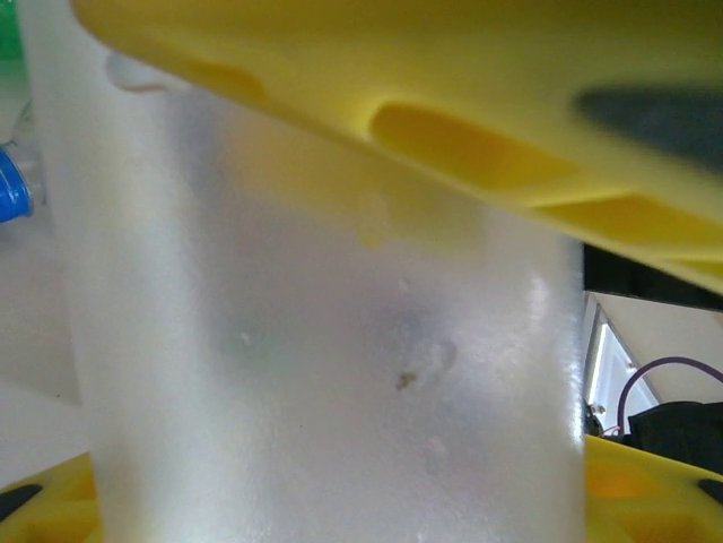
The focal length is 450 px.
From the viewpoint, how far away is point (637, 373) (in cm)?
62.2

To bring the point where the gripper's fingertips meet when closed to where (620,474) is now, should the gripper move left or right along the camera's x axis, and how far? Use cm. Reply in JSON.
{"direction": "right", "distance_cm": 3.7}

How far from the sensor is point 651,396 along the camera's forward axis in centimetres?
64.0

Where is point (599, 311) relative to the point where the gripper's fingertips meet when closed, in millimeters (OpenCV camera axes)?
(333, 23, 529)

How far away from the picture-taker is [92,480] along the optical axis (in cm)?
6.5

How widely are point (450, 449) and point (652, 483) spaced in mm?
34

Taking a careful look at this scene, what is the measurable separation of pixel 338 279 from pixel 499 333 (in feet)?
0.07

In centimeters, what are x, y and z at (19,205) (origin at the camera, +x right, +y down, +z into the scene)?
(-13.3, -2.5, 17.1)

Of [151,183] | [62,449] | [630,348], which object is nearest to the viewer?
[151,183]

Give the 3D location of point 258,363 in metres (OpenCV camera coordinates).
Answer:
(-0.012, 0.010, 0.049)

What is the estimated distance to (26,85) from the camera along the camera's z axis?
222mm

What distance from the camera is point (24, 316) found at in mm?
184

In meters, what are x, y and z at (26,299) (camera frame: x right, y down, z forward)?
(-0.143, 0.012, 0.187)

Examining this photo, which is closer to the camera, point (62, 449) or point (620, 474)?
point (620, 474)

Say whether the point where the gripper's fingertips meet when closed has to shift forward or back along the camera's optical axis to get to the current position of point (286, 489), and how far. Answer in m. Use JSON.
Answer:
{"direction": "back", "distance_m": 0.045}

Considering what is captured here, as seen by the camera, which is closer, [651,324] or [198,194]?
[198,194]

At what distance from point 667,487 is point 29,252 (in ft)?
0.77

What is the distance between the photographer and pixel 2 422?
167mm

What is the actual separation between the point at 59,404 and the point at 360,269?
18.9 centimetres

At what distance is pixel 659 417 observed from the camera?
13.19 inches

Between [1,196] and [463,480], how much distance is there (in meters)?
0.19

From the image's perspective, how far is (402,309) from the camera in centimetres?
5.0

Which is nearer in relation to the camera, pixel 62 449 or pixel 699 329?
pixel 62 449

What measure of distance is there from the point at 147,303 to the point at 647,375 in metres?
0.76

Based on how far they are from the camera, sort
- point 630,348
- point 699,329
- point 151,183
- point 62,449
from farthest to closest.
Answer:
1. point 630,348
2. point 699,329
3. point 62,449
4. point 151,183

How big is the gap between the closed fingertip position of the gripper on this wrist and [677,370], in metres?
0.70

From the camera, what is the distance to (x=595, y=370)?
1.771ft
